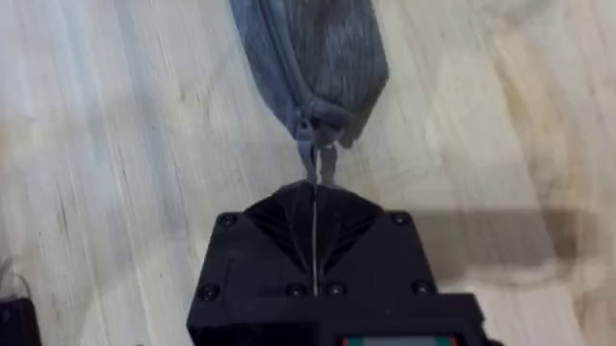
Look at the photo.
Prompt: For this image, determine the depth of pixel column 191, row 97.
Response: The estimated depth of pixel column 191, row 97 from the camera is 0.262 m.

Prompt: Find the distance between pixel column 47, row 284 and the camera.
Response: In camera coordinates, pixel column 47, row 284 has a depth of 0.283 m.

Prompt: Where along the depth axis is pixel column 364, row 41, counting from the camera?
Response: Pixel column 364, row 41 sits 0.217 m from the camera.

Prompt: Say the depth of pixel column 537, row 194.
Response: The camera sees pixel column 537, row 194 at a depth of 0.213 m.

